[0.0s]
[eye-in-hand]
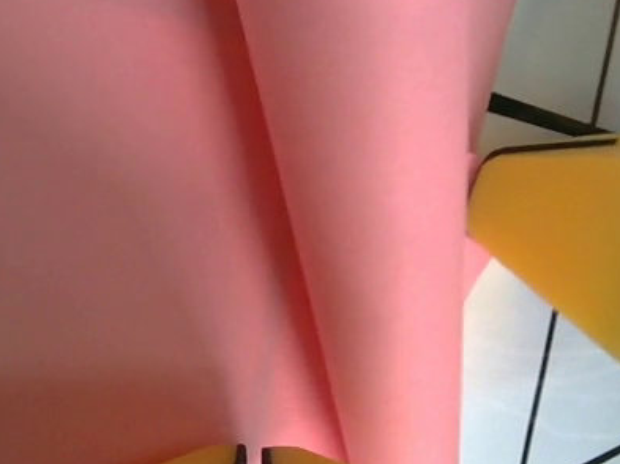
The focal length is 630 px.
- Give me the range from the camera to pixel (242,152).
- 8.7 cm
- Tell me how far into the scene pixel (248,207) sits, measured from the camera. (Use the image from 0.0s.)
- 9.0 cm
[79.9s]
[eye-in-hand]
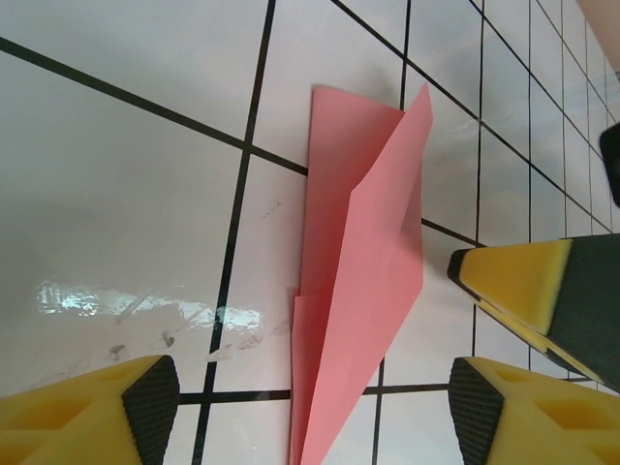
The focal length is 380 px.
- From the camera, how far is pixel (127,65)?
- 13.3 cm
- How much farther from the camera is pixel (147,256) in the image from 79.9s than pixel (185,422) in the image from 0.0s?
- 4.3 cm
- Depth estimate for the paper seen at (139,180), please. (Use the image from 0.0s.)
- 7.6 cm
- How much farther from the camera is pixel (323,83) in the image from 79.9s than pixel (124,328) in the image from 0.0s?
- 11.6 cm
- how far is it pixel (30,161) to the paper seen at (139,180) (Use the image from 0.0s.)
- 1.4 cm
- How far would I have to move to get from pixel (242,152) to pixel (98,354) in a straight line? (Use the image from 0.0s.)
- 3.3 cm
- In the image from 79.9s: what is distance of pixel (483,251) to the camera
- 15.9 cm
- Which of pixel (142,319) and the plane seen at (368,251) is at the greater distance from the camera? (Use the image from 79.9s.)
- the plane seen at (368,251)
